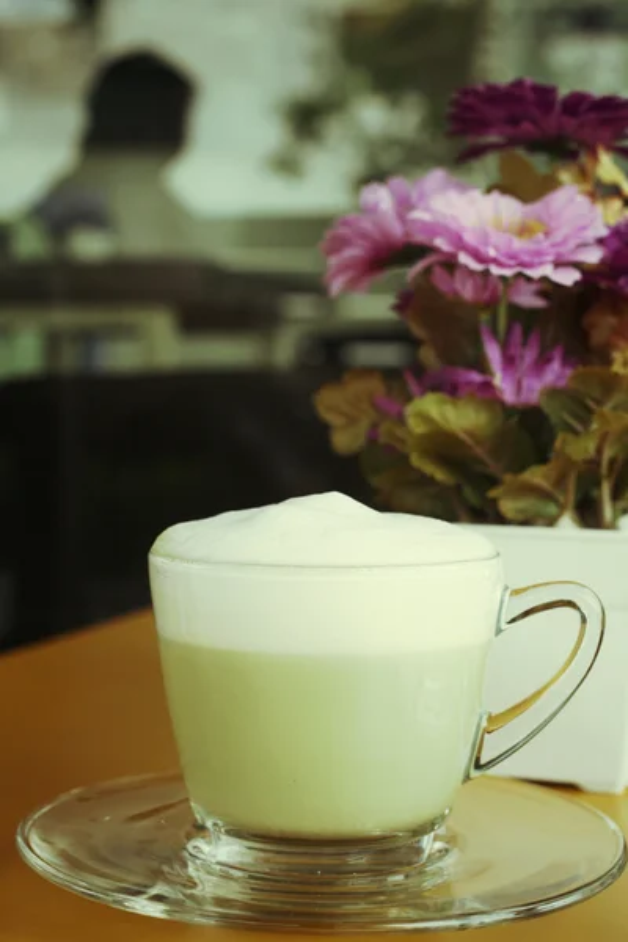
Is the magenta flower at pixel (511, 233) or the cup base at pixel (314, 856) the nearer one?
the cup base

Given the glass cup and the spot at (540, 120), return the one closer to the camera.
the glass cup

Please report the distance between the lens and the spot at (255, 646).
roughly 546 mm

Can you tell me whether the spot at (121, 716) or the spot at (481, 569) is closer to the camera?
the spot at (481, 569)

